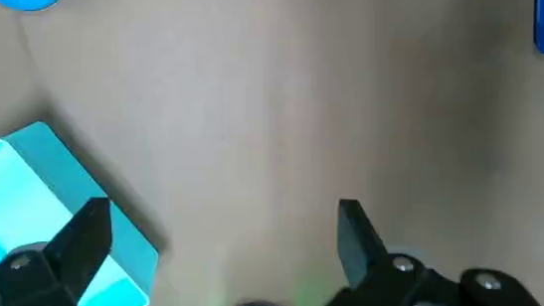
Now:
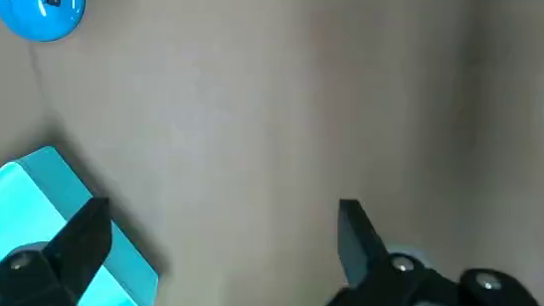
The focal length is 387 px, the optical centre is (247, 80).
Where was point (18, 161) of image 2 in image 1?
[7, 138]
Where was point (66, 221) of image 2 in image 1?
[58, 199]
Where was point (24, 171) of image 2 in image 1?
[13, 149]
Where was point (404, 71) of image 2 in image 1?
[415, 41]
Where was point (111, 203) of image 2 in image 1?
[107, 180]
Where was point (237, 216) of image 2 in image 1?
[237, 192]
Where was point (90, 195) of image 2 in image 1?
[85, 172]
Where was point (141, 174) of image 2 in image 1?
[137, 150]
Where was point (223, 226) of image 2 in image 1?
[222, 202]
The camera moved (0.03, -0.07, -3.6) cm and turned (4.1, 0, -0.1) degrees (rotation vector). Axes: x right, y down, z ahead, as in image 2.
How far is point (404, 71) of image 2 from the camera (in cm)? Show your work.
In image 1: (415, 41)
Lens distortion: small
Without the rotation = (415, 41) rotated by (-4.1, 0, 0.1) degrees = (414, 69)
Parallax in x = 414 − 404 = 10 px
Pixels from centre = 414 − 247 = 167 px
Depth = (focal length × move right − pixels from centre × move ahead) / parallax = (387 × 0.03 − 167 × (-3.6)) / 10 = (11.61 − (-601.2)) / 10 = 612.81 / 10 = 61.3 cm
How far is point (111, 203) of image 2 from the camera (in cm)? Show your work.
In image 1: (107, 180)
Lens distortion: small
Without the rotation = (107, 180) rotated by (-4.1, 0, 0.1) degrees = (104, 210)
Parallax in x = 104 − 111 = -7 px, too small to triangulate
Depth by eye ≈ 65.5 cm
